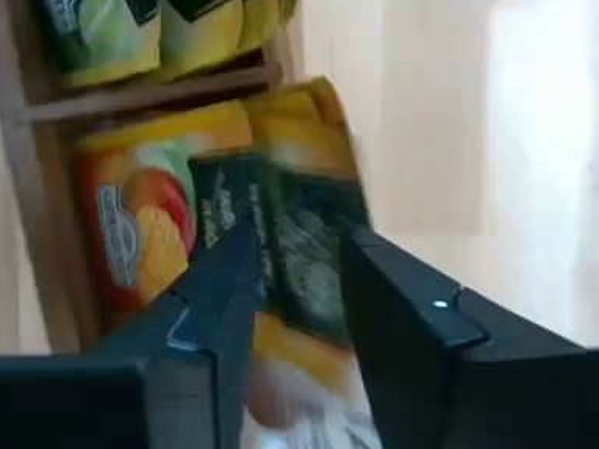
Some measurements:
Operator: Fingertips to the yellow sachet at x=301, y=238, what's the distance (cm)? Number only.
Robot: 0.4
